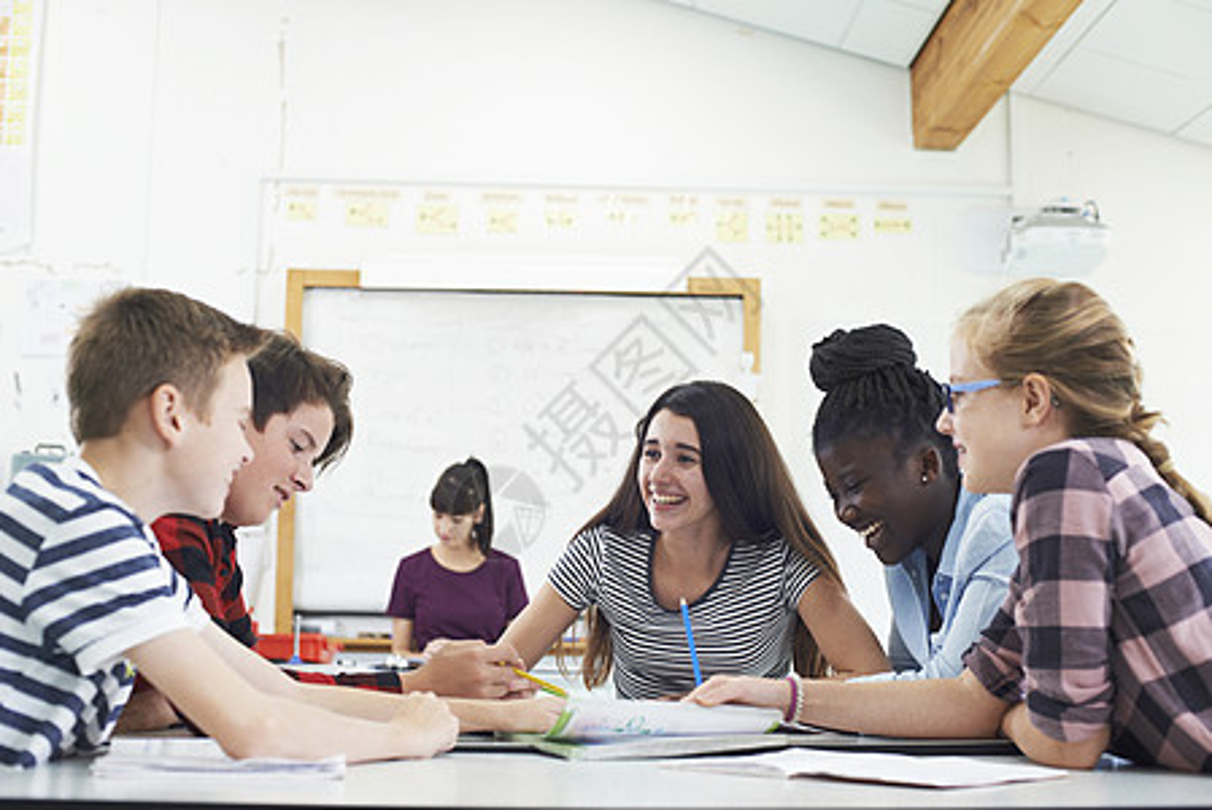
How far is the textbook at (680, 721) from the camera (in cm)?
135.6
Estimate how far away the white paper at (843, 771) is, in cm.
110.5
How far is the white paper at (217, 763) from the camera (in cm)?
101.2
